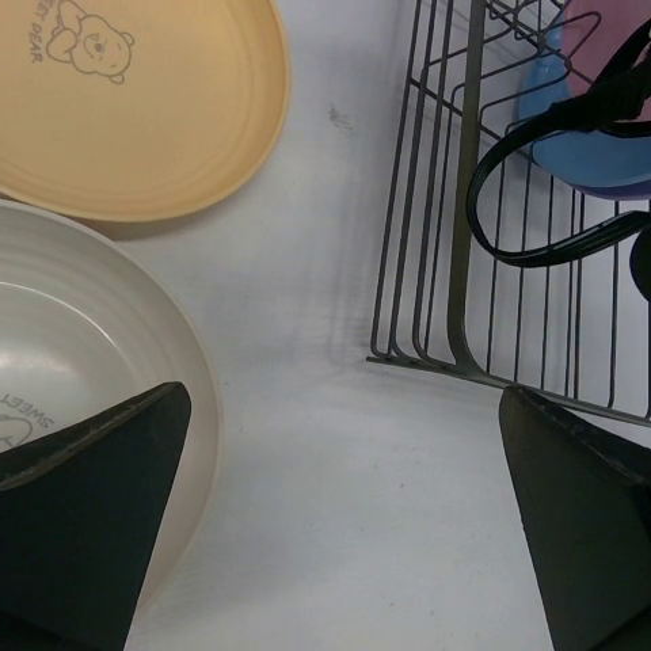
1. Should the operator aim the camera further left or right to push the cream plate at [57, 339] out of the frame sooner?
right
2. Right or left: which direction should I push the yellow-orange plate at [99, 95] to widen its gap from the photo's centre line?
left
